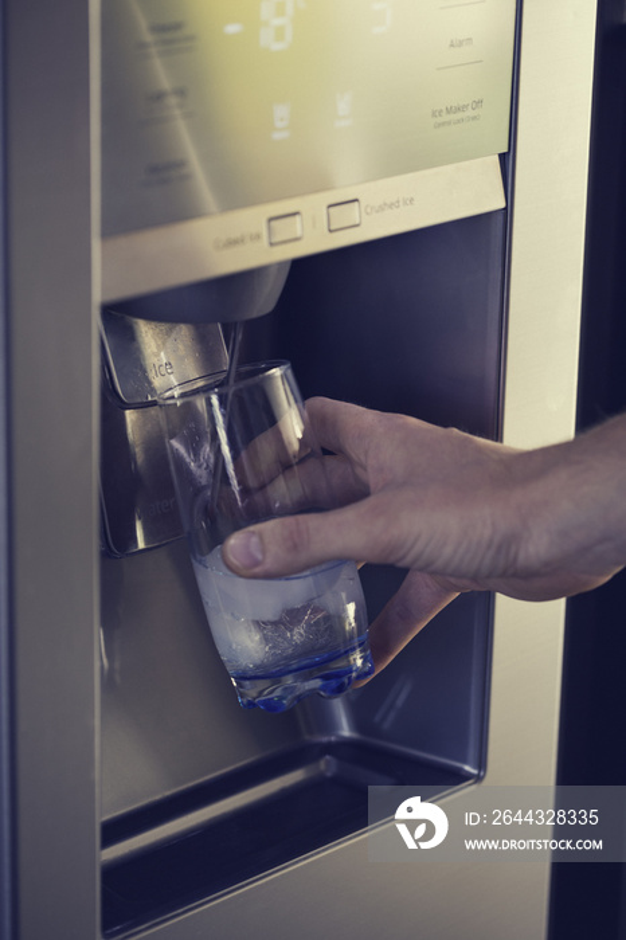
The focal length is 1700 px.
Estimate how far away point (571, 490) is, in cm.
66.3
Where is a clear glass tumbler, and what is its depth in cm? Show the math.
Location: (246, 488)
Opposite edges: (219, 375), (305, 694)
Size in pixels = √((305 - 219)² + (694 - 375)²) = 330 px
Real size ≈ 12.6 cm
Distance = focal length · real size / size in pixels = 1700 · 12.6 / 330 = 64.9 cm
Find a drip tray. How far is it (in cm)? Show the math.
Location: (245, 826)
Opposite edges: (102, 885), (457, 770)
Size in pixels = √((457 - 102)² + (885 - 770)²) = 373 px
Real size ≈ 15.8 cm
Distance = focal length · real size / size in pixels = 1700 · 15.8 / 373 = 72.0 cm
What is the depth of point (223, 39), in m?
0.574
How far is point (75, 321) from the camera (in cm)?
54.4
